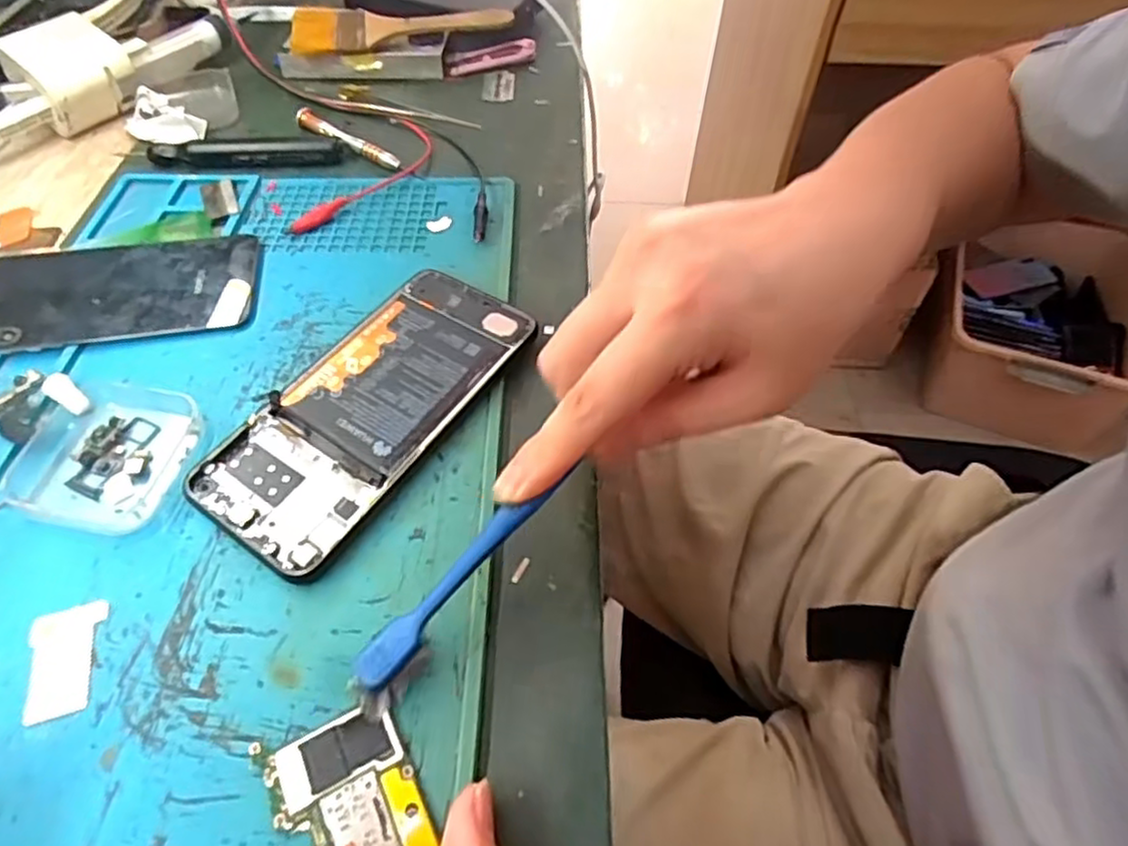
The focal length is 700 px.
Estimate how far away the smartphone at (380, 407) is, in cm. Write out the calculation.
Edge pixels: (476, 288), (241, 545)
Real size across the view ~ 15.5 cm
Size in pixels = sqrt((476 - 241)**2 + (545 - 288)**2) = 348 px
Distance from the camera = focal length * real size / size in pixels = 700 * 15.5 / 348 = 31.2 cm
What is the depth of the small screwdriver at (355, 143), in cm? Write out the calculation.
Edge pixels: (296, 114), (400, 169)
Real size across the view ~ 7.7 cm
Size in pixels = sqrt((400 - 296)**2 + (169 - 114)**2) = 118 px
Distance from the camera = focal length * real size / size in pixels = 700 * 7.7 / 118 = 45.7 cm
